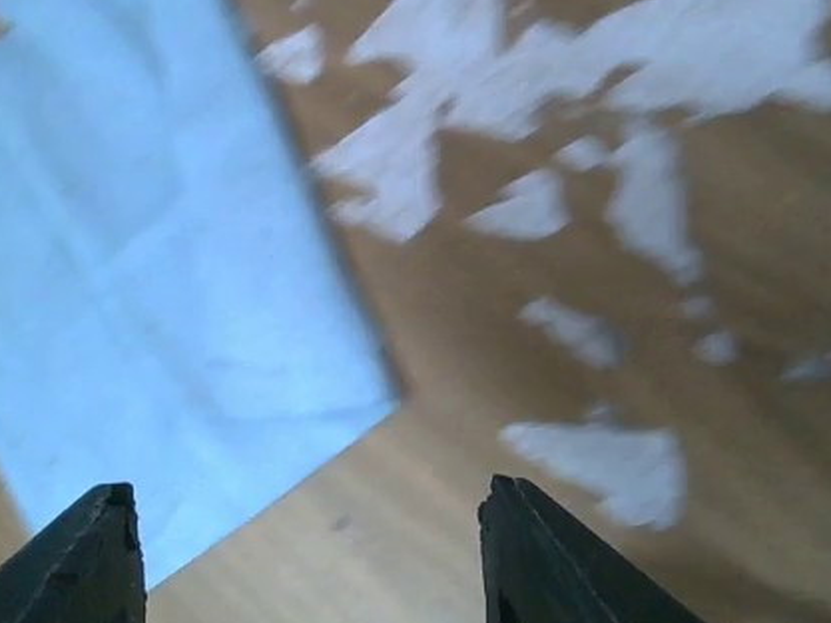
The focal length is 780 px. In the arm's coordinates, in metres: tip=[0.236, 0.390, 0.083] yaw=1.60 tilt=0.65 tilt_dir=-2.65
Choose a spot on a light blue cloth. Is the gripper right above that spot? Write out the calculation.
Light blue cloth: pixel (102, 235)
Where the gripper would land: (422, 450)
Gap right in the image ~ -0.076 m
Gap up in the image ~ 0.049 m
Image right, in the arm's axes = (cos(yaw), sin(yaw)) = (cos(1.60), sin(1.60)) = (-0.029, 1.000)
Image up, in the arm's axes = (-sin(yaw), cos(yaw)) = (-1.000, -0.029)
Move = gap right * image right + gap up * image up = -0.076 * (-0.029, 1.000) + 0.049 * (-1.000, -0.029) = (-0.047, -0.077) m
Goal = tip + move = (0.236, 0.390) + (-0.047, -0.077) = (0.189, 0.313) m
Distance to move = sqrt((-0.047)**2 + (-0.077)**2) = 0.090 m
Lined up (within 0.02 m)? 0.090 >= 0.02, so no
